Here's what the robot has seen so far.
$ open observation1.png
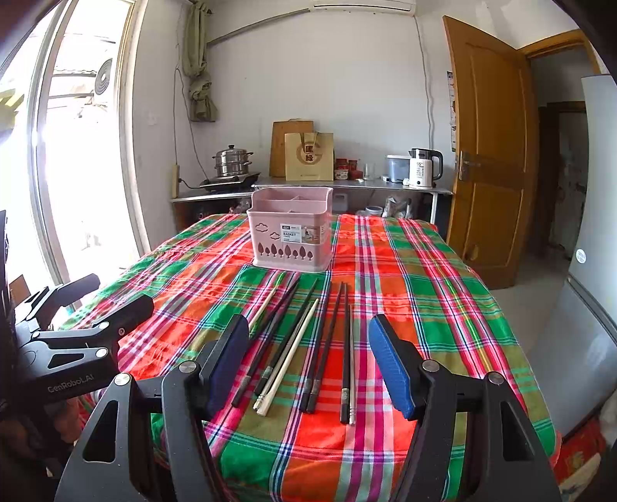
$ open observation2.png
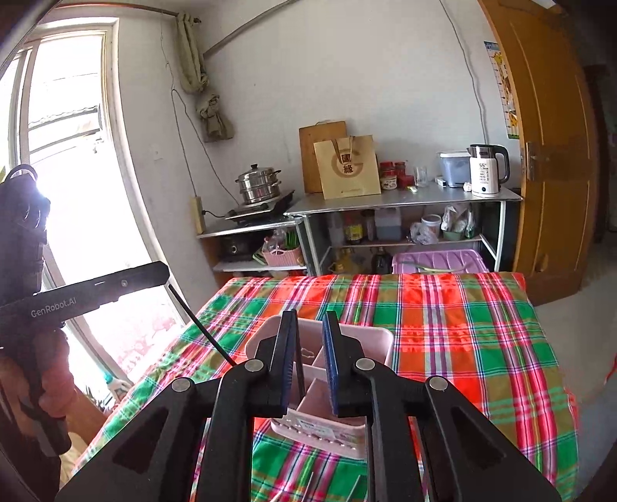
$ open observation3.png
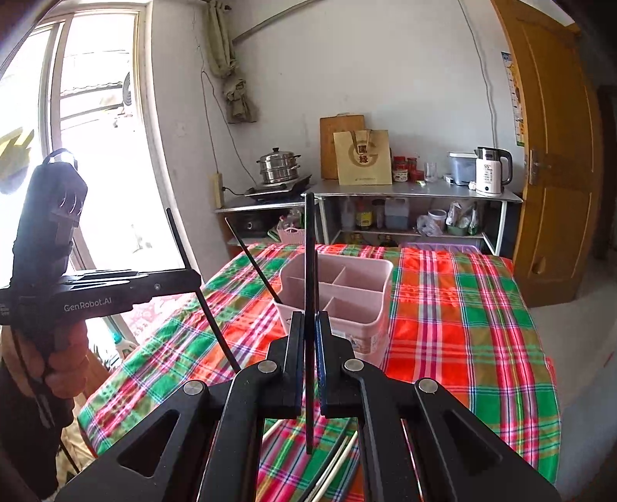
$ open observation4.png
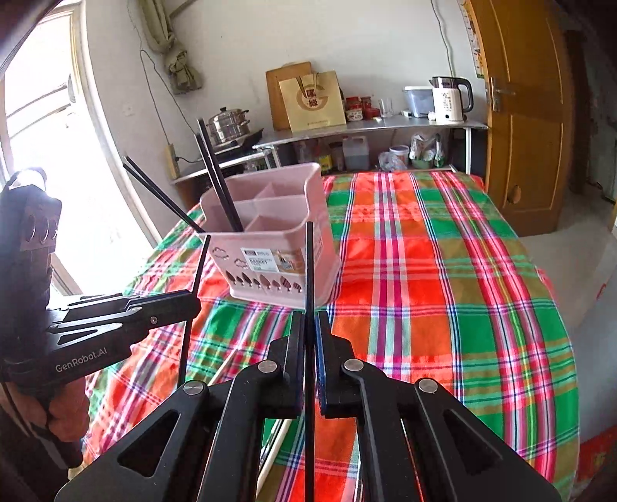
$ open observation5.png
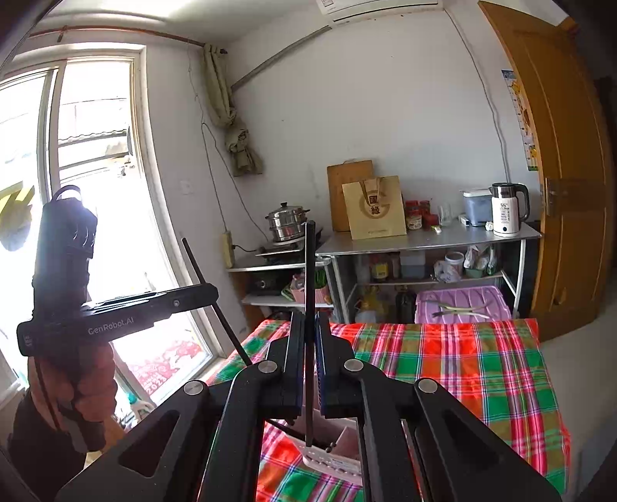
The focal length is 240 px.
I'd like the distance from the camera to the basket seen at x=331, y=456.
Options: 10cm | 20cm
20cm
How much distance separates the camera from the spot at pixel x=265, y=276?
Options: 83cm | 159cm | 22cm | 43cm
159cm
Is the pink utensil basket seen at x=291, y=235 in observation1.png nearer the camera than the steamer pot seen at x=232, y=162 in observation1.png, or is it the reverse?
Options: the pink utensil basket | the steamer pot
the pink utensil basket
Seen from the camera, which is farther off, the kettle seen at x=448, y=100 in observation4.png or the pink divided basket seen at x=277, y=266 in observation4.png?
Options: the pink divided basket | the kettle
the kettle
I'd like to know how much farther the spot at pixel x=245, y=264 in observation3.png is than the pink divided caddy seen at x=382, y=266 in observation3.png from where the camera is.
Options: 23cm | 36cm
36cm
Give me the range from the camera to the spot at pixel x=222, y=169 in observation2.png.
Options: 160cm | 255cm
160cm
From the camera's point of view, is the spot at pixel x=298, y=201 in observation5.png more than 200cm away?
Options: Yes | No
No
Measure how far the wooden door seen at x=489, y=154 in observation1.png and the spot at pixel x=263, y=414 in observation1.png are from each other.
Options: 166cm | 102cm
166cm
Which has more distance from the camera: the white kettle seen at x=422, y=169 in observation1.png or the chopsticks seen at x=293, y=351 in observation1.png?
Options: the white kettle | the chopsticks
the white kettle
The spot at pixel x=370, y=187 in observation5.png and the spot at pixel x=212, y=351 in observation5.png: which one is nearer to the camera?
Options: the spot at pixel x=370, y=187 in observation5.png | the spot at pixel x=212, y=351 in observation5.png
the spot at pixel x=370, y=187 in observation5.png
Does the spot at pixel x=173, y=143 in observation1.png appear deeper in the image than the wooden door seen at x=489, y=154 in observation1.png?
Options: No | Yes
Yes
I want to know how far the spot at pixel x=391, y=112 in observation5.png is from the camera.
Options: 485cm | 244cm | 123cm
123cm
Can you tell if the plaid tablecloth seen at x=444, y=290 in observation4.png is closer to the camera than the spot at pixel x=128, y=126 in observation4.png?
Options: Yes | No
Yes
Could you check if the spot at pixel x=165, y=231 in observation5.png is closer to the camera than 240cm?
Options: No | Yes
Yes
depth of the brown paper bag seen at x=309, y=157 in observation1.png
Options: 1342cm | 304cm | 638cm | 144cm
144cm
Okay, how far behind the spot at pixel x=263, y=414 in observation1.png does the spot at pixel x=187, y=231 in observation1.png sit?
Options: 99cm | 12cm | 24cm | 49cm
49cm
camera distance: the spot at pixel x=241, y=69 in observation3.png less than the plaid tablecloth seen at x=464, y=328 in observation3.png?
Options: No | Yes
No
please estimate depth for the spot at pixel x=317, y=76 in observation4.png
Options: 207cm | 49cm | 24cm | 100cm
100cm
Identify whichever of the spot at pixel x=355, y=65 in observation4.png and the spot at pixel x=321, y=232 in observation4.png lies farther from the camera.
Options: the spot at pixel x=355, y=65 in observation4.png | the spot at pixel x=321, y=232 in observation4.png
the spot at pixel x=355, y=65 in observation4.png
